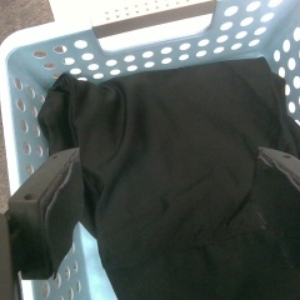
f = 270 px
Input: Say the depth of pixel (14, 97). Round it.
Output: 7 inches
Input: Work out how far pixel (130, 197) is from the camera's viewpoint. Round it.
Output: 9 inches
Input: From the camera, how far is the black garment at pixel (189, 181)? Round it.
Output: 9 inches
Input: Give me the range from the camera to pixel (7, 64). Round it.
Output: 7 inches
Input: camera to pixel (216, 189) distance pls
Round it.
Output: 9 inches
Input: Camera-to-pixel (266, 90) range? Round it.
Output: 9 inches
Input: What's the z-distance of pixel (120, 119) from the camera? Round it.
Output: 9 inches
